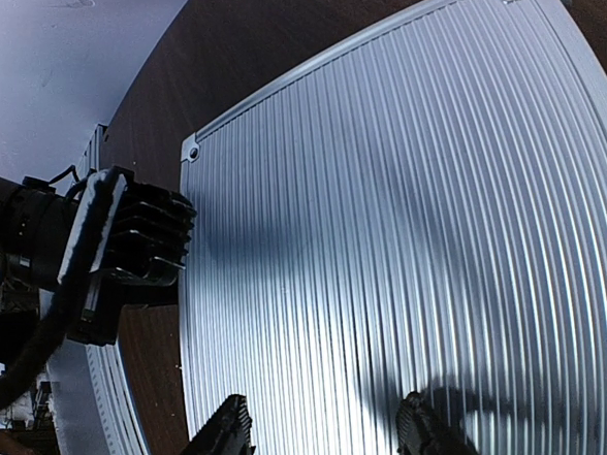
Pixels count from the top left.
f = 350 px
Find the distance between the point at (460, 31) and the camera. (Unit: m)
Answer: 0.101
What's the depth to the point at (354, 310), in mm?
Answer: 109
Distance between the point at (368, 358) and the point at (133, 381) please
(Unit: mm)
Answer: 339
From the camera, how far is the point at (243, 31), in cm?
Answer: 30.7
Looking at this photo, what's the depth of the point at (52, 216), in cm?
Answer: 16.1
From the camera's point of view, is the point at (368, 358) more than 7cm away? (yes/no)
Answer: yes
